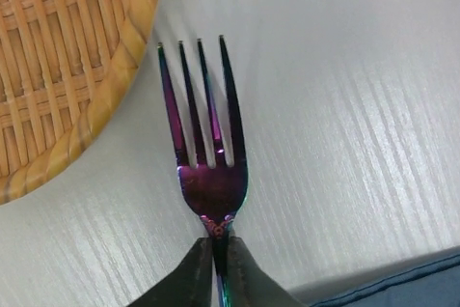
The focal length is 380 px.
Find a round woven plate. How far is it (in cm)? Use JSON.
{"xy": [22, 56], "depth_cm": 12.0}
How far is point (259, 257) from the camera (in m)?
0.146
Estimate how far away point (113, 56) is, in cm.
11.2
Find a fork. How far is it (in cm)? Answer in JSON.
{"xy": [213, 184], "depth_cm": 13.5}
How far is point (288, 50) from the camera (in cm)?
12.7
